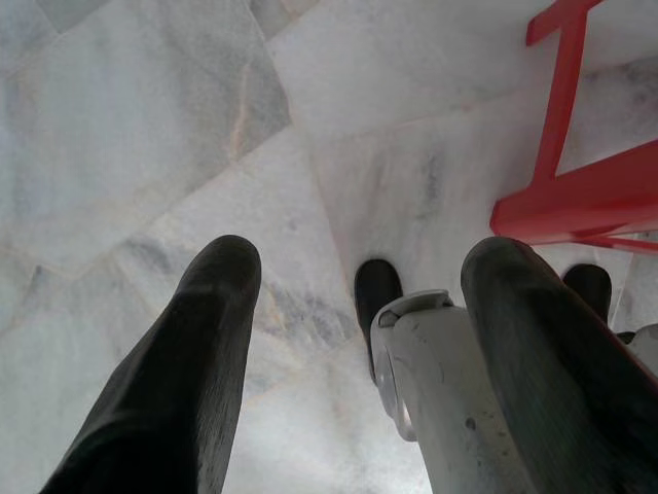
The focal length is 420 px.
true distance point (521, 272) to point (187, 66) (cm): 68
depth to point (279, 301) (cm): 64
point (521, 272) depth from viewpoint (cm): 8
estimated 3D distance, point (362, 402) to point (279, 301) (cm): 20
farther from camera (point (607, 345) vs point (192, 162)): point (192, 162)
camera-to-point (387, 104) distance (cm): 63
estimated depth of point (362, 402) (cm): 64
